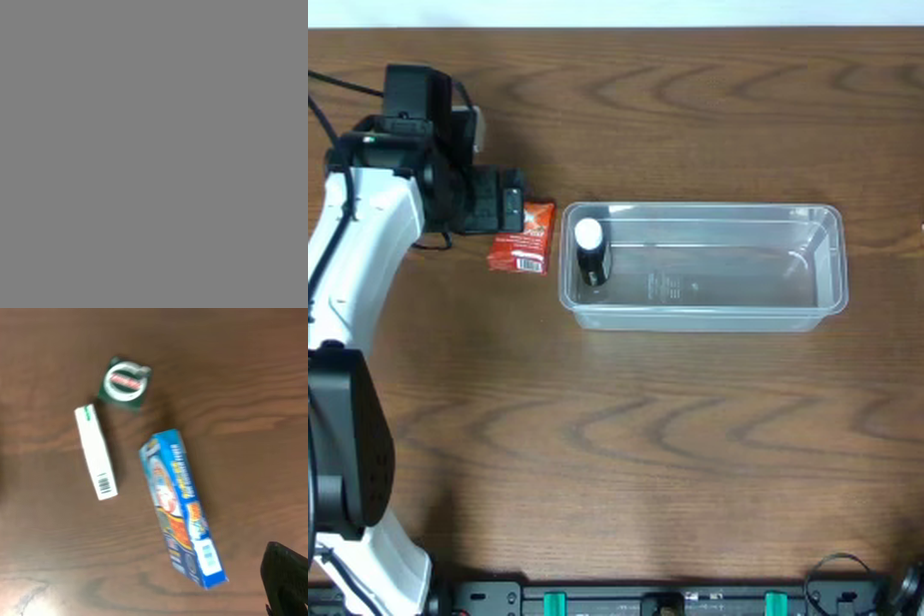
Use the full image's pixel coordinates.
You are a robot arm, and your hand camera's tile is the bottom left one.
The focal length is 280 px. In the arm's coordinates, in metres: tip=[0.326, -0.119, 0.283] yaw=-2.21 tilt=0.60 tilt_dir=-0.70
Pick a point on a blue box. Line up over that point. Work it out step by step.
Blue box: pixel (182, 507)
Going straight down, the gripper lands at: (115, 521)
Offset right in the image: about 0.070 m
Offset up in the image: about 0.020 m
Image right, in the arm's axes = (cos(yaw), sin(yaw)) = (cos(-2.21), sin(-2.21)) = (-0.597, -0.803)
Image up, in the arm's axes = (-sin(yaw), cos(yaw)) = (0.803, -0.597)
Move = offset right * image right + offset up * image up = 0.070 * (-0.597, -0.803) + 0.020 * (0.803, -0.597) = (-0.026, -0.068) m
Goal = tip + move = (0.326, -0.119) + (-0.026, -0.068) = (0.300, -0.187) m
Length of the move = sqrt((-0.026)^2 + (-0.068)^2) = 0.073 m
Lined up already (within 0.02 m)? 0.073 >= 0.02, so no
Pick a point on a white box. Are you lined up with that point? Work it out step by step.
White box: pixel (97, 462)
Going straight down, the gripper lands at: (115, 521)
Offset right in the image: about -0.024 m
Offset up in the image: about 0.074 m
Image right, in the arm's axes = (cos(yaw), sin(yaw)) = (cos(-2.21), sin(-2.21)) = (-0.597, -0.803)
Image up, in the arm's axes = (-sin(yaw), cos(yaw)) = (0.803, -0.597)
Move = offset right * image right + offset up * image up = -0.024 * (-0.597, -0.803) + 0.074 * (0.803, -0.597) = (0.074, -0.025) m
Goal = tip + move = (0.326, -0.119) + (0.074, -0.025) = (0.400, -0.144) m
Length of the move = sqrt(0.074^2 + (-0.025)^2) = 0.078 m
Lined up (within 0.02 m)? 0.078 >= 0.02, so no
